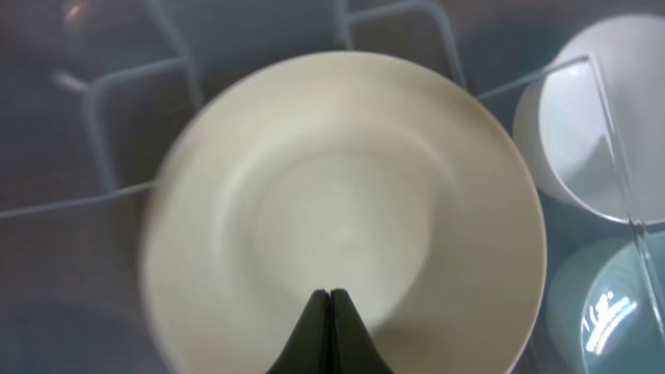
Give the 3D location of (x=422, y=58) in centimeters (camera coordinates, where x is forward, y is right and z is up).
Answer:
(22.8, 5.9, 8.7)

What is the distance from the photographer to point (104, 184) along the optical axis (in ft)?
0.71

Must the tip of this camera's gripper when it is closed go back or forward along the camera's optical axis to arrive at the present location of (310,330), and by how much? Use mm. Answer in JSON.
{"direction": "back", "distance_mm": 27}

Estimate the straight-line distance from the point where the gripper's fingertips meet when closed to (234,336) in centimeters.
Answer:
11.5

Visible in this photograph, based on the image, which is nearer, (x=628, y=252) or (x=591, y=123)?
(x=628, y=252)

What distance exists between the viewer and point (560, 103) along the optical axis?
23.2cm

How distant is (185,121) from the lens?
0.22 metres

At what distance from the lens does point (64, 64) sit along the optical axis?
21.8cm

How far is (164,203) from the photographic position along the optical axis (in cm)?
18.0

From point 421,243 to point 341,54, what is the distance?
0.12 metres

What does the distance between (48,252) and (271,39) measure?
20.0cm

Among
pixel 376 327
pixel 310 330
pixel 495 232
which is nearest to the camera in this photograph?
pixel 310 330

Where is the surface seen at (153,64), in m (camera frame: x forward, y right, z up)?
(0.219, -0.119, 0.081)

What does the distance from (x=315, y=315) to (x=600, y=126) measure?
25.7 centimetres

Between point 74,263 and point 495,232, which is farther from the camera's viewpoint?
point 74,263

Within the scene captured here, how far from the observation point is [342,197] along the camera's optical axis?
20.9cm

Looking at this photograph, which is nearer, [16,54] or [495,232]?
[495,232]

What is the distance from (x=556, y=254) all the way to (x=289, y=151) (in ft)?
0.63

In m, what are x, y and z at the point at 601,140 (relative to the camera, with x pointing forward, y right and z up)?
(0.233, 0.186, 0.033)

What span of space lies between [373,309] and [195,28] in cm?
21.4

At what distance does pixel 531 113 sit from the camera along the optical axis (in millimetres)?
212

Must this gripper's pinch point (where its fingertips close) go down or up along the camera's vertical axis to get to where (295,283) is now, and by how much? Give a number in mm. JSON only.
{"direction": "down", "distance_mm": 25}

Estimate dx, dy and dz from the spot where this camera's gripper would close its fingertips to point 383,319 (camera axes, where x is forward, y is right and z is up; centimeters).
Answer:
(10.9, 3.1, -4.6)

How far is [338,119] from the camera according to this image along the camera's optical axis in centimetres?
20.3

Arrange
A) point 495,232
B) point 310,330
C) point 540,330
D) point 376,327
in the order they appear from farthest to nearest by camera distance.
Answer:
1. point 540,330
2. point 376,327
3. point 495,232
4. point 310,330

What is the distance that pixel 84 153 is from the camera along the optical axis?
217 mm

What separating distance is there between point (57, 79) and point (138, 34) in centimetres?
6.0
